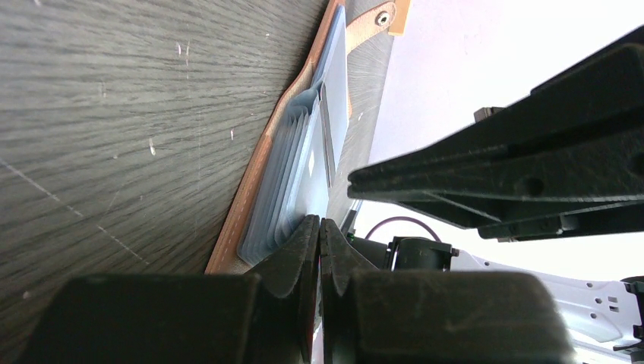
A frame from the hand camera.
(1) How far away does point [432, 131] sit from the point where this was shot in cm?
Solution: about 67.7 centimeters
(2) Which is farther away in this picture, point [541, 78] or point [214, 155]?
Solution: point [541, 78]
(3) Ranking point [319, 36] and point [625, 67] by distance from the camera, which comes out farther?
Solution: point [319, 36]
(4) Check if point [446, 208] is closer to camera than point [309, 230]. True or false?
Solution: false
